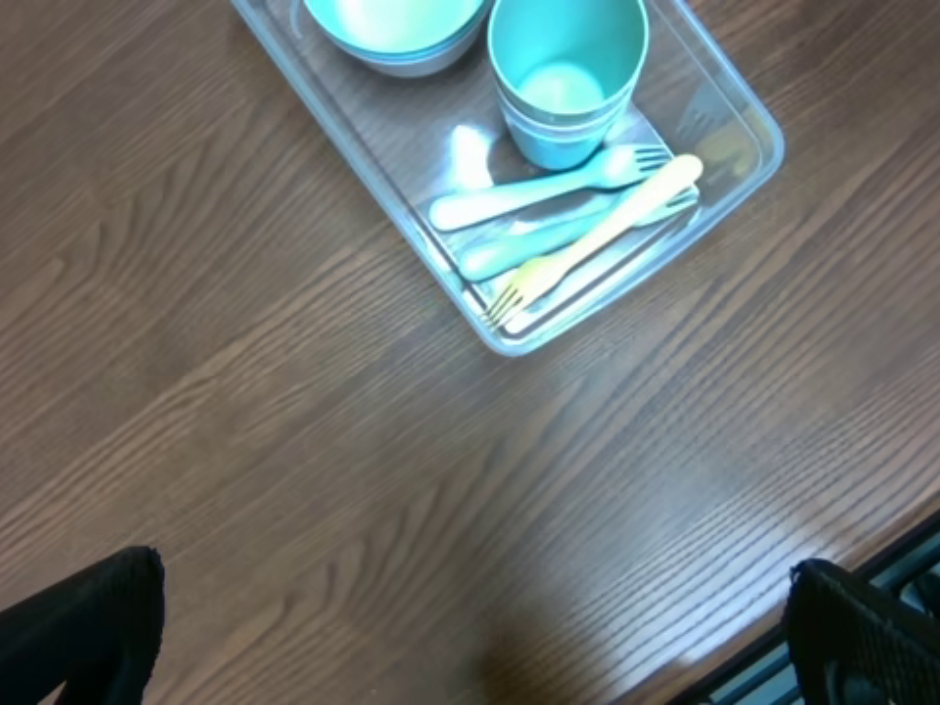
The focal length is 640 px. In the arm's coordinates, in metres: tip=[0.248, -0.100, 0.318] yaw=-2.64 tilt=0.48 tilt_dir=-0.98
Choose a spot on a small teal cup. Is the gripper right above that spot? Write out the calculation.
Small teal cup: pixel (568, 46)
Where the gripper would land: (499, 415)
Error right in the image ~ 0.038 m
Error up in the image ~ 0.213 m
Image right, in the arm's axes = (cos(yaw), sin(yaw)) = (cos(-2.64), sin(-2.64)) = (-0.877, -0.481)
Image up, in the arm's axes = (-sin(yaw), cos(yaw)) = (0.481, -0.877)
Move = error right * image right + error up * image up = 0.038 * (-0.877, -0.481) + 0.213 * (0.481, -0.877) = (0.069, -0.205) m
New position = tip + move = (0.248, -0.100) + (0.069, -0.205) = (0.317, -0.305) m
Distance to move = sqrt(0.069**2 + (-0.205)**2) = 0.216 m
Lined up (within 0.02 m)? 0.216 >= 0.02, so no
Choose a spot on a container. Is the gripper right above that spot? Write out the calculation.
Container: pixel (418, 130)
Where the gripper would land: (499, 415)
Error right in the image ~ -0.056 m
Error up in the image ~ 0.191 m
Image right, in the arm's axes = (cos(yaw), sin(yaw)) = (cos(-2.64), sin(-2.64)) = (-0.877, -0.481)
Image up, in the arm's axes = (-sin(yaw), cos(yaw)) = (0.481, -0.877)
Move = error right * image right + error up * image up = -0.056 * (-0.877, -0.481) + 0.191 * (0.481, -0.877) = (0.141, -0.141) m
New position = tip + move = (0.248, -0.100) + (0.141, -0.141) = (0.389, -0.241) m
Distance to move = sqrt(0.141**2 + (-0.141)**2) = 0.199 m
Lined up (within 0.02 m)? 0.199 >= 0.02, so no
